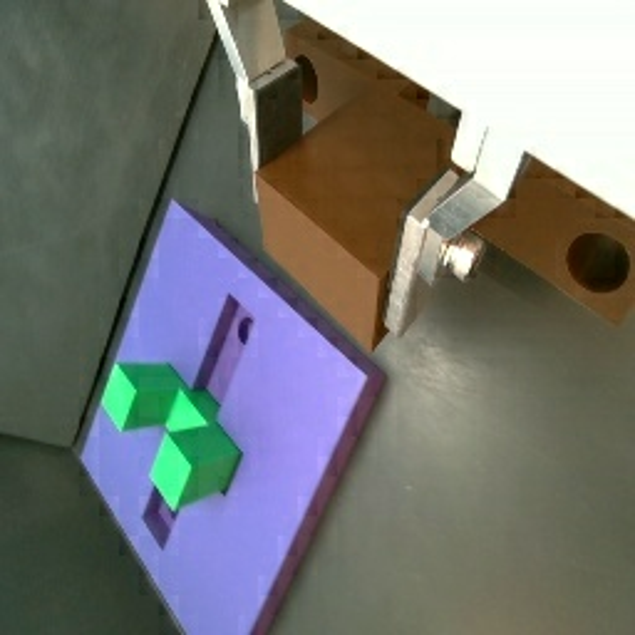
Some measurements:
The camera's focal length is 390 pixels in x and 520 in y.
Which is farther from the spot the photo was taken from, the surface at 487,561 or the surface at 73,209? surface at 73,209
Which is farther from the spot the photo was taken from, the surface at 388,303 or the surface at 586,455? surface at 586,455
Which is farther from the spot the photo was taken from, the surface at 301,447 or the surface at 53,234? surface at 53,234
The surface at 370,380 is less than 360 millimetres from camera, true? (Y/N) Y
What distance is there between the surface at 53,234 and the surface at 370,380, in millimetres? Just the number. 374
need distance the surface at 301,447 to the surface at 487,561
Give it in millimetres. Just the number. 148
